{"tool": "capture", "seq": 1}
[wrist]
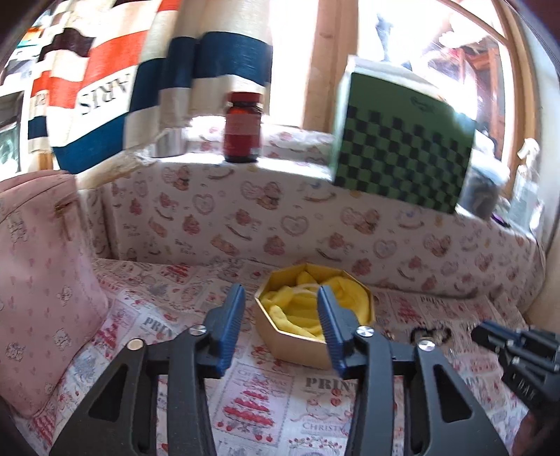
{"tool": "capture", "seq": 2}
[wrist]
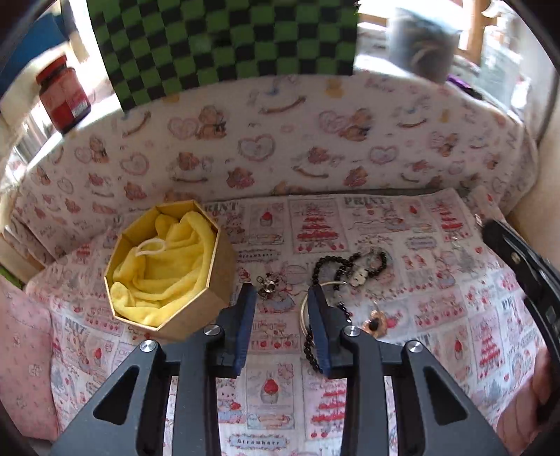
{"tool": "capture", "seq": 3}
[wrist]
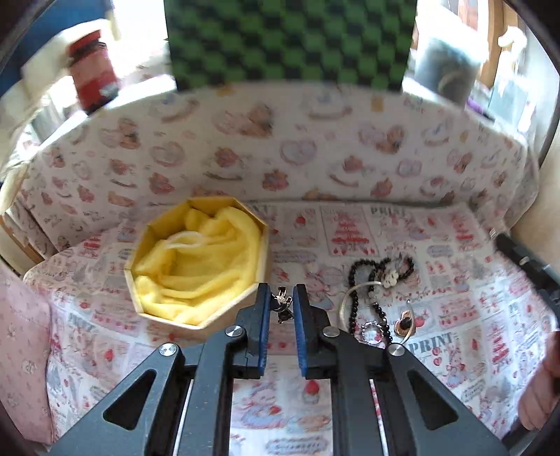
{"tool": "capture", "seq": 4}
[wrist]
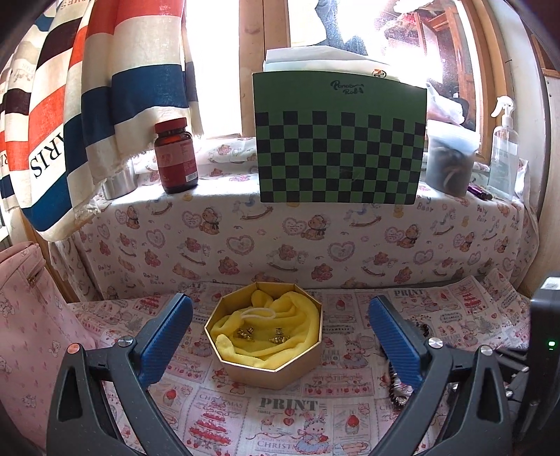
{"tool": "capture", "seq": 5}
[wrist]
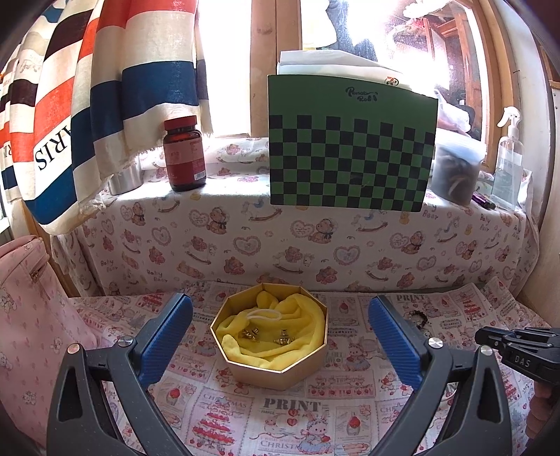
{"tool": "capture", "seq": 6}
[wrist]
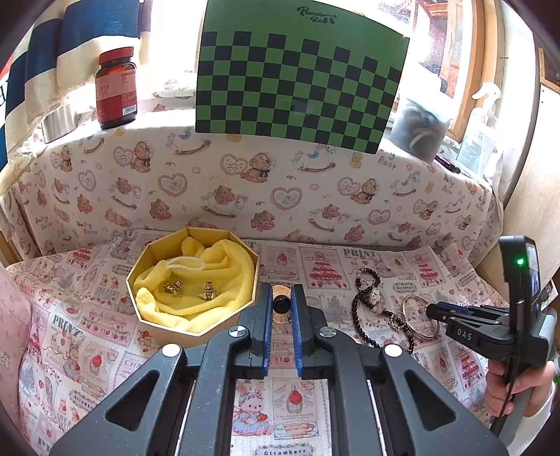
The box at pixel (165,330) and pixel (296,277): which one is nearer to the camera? The box at pixel (165,330)
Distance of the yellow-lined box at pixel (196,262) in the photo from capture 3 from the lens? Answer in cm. 17.9 cm
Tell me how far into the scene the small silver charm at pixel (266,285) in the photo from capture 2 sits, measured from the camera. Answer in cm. 18.5 cm
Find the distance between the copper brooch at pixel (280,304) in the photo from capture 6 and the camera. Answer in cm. 11.2 cm
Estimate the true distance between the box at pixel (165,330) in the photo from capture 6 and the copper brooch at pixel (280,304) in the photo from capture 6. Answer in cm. 9.2 cm
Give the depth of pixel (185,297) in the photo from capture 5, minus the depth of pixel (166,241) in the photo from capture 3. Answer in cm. -7.2 cm
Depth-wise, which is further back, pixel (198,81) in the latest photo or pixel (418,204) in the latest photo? Pixel (418,204) in the latest photo
